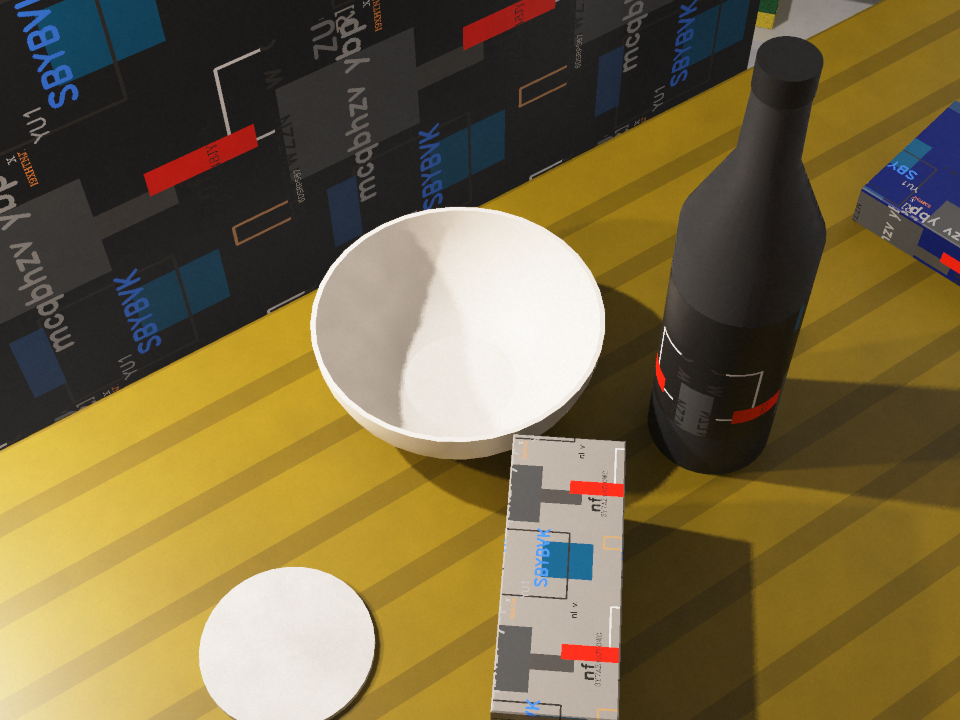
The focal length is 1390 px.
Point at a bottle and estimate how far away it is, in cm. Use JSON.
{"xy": [741, 277], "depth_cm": 69.8}
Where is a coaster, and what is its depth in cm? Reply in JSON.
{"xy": [287, 647], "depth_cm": 78.3}
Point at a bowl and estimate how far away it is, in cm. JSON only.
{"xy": [457, 331], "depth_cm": 90.9}
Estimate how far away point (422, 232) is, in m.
0.892
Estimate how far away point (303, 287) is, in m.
1.350
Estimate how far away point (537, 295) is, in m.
0.897
